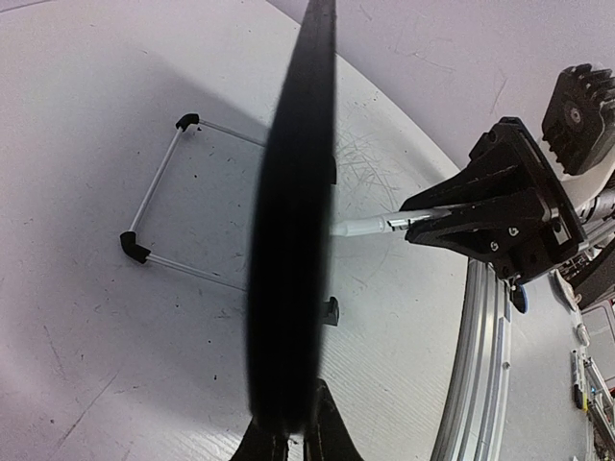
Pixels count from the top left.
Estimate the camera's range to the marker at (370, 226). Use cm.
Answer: Roughly 15.6 centimetres from the viewpoint.
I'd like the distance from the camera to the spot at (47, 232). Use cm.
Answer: 18.1 centimetres.
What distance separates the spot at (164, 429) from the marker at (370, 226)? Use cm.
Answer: Somewhere around 17.0 centimetres.
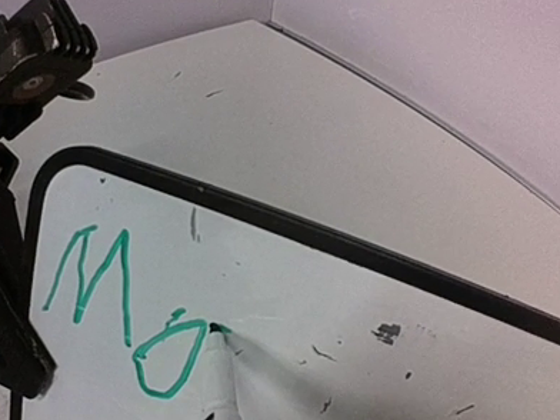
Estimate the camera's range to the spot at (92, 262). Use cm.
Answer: Roughly 13.8 centimetres from the viewpoint.
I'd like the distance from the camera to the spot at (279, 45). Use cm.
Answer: 67.0 centimetres.
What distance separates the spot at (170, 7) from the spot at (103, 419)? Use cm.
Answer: Somewhere around 63.5 centimetres.
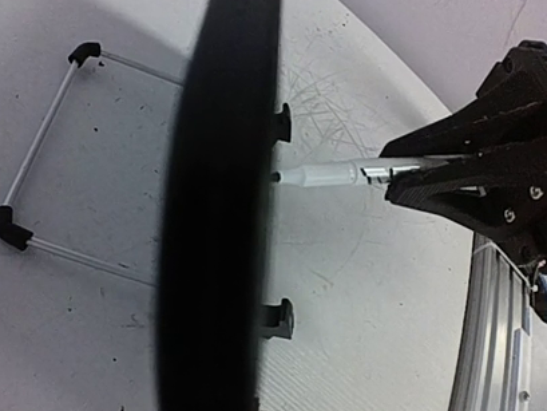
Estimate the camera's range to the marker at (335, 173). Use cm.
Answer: Roughly 15.9 centimetres from the viewpoint.
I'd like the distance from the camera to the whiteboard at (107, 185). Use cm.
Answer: 25.3 centimetres.
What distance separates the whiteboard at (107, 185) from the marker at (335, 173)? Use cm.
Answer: Somewhere around 15.1 centimetres.
